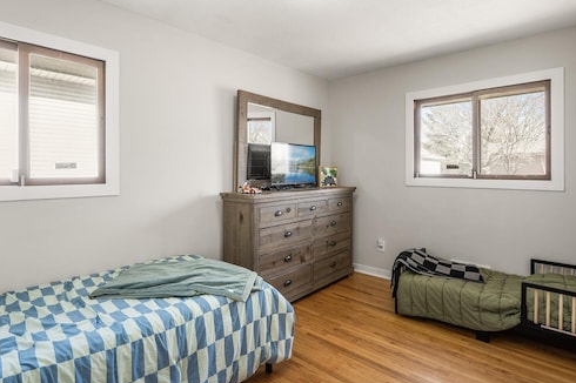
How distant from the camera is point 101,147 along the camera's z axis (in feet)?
7.74

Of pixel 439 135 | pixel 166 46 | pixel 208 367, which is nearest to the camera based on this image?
pixel 208 367

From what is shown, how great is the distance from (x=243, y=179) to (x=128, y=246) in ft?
3.81

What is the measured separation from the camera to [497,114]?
9.74ft

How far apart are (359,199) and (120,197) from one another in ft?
8.64

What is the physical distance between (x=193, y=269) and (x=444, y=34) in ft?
9.21

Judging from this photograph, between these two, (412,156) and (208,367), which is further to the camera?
(412,156)

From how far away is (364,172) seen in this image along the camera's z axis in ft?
12.9

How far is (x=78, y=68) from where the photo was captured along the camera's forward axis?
225cm

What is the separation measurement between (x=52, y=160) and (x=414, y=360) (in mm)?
2740

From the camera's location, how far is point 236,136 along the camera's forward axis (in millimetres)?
3139

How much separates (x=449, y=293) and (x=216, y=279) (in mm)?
1818

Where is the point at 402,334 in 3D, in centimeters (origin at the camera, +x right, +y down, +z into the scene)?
(90, 111, 256)

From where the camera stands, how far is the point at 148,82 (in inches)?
101

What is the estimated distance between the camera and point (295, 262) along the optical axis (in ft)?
10.4

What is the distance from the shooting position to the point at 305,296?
10.9 feet

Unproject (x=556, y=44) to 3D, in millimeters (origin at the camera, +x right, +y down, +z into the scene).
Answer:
(2260, -1243, 2587)

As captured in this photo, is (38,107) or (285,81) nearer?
(38,107)

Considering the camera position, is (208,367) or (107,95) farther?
(107,95)

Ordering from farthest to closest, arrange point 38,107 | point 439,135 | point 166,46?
point 439,135, point 166,46, point 38,107

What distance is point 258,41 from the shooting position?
2972 mm

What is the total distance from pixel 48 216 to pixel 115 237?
0.44 metres

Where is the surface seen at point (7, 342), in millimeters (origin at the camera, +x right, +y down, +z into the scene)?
(-1180, 633, 1452)
